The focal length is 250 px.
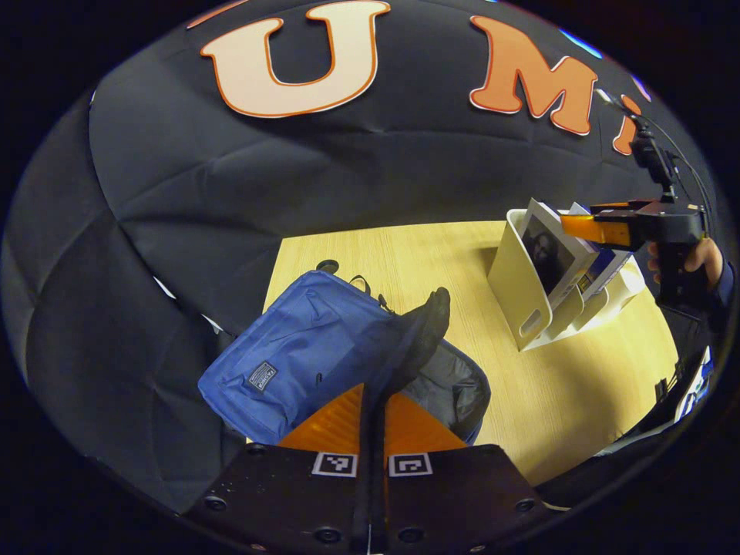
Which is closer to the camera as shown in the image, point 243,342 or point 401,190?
point 243,342

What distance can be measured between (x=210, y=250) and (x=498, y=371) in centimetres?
73.9

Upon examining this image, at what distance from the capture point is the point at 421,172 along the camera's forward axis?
0.49 m

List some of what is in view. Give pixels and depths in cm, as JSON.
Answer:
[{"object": "schoolbag", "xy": [307, 351], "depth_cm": 32.8}, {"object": "tabletop", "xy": [413, 262], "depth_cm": 58.5}]

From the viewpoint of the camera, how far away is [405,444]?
75 millimetres

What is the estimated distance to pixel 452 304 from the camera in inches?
19.49

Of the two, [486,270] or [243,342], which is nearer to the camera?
[243,342]

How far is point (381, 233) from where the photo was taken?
0.67 meters

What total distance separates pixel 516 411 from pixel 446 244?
0.47 metres

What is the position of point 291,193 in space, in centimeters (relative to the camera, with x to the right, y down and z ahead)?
(-18.0, -22.1, 52.1)

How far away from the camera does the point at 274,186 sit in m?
0.49

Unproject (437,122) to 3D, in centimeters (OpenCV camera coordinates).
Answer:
(12.8, -33.3, 36.6)

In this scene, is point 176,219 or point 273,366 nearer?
point 273,366

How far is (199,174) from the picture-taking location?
38.6 centimetres

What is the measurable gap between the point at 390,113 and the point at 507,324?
514 millimetres

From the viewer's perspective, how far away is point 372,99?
321mm

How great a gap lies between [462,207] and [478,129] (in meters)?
0.26

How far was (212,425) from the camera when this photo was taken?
0.51m
